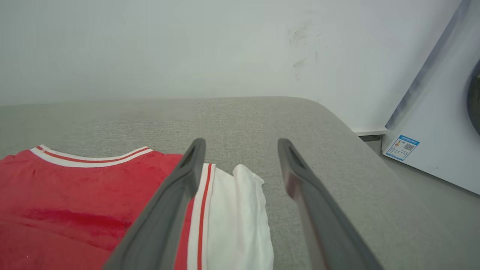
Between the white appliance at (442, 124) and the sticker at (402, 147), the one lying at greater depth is the sticker.
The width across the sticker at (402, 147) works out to 10.6 centimeters.
